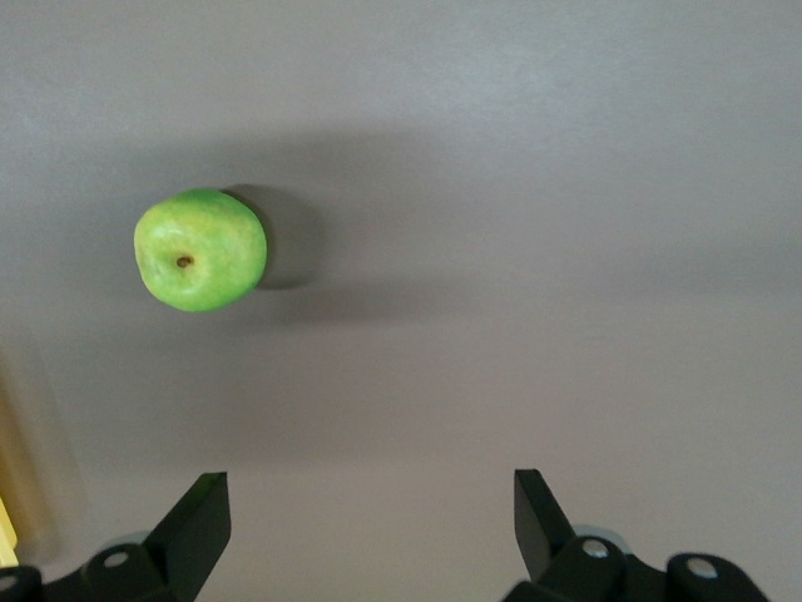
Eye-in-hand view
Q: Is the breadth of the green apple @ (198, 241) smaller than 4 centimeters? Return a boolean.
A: False
